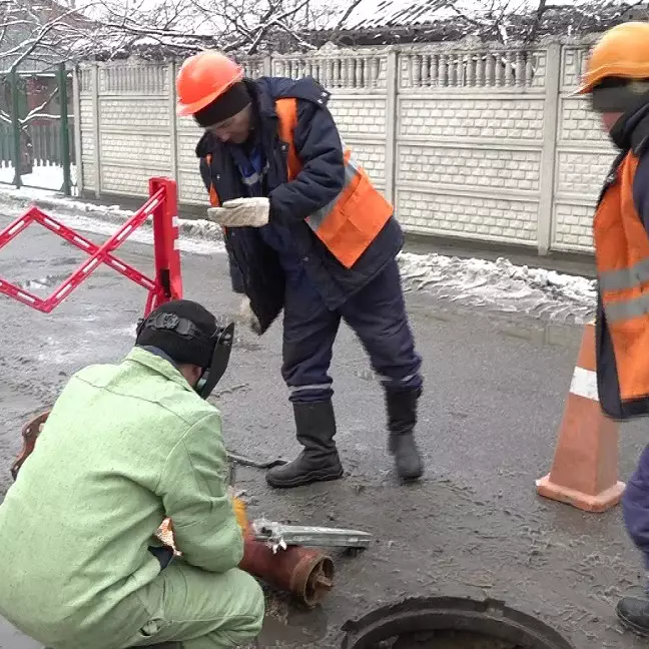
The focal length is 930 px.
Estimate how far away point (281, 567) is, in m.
3.039
